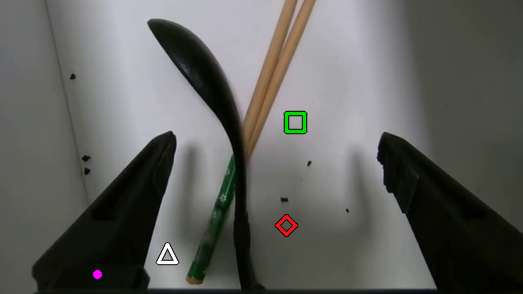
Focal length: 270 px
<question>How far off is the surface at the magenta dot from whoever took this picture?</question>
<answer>0.060 metres.</answer>
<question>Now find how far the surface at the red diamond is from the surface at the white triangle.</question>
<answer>0.071 metres.</answer>
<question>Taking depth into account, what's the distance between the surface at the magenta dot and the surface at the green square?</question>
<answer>0.117 metres.</answer>
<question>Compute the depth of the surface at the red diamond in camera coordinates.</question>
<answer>0.157 metres.</answer>
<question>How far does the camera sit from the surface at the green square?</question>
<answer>0.153 metres.</answer>
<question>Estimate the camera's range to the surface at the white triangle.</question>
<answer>0.153 metres.</answer>
